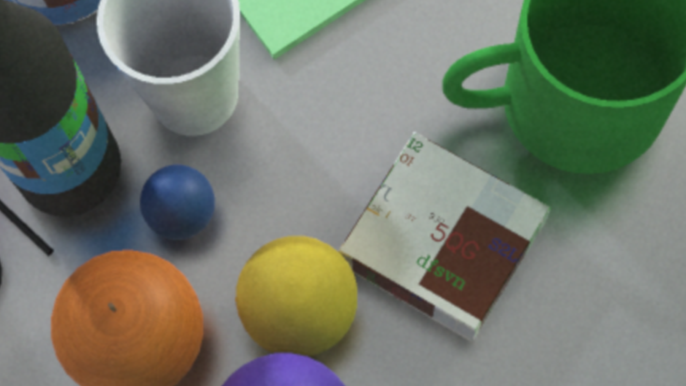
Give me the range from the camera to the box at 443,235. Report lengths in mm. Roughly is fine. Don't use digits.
Seven hundred seven millimetres

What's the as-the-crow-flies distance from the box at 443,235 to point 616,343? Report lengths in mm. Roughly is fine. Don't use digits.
One hundred six millimetres

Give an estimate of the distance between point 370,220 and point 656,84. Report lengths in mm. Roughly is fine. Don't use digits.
One hundred seventy-five millimetres

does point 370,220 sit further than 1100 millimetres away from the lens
No

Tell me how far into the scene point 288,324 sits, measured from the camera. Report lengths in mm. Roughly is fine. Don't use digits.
Six hundred sixty-seven millimetres

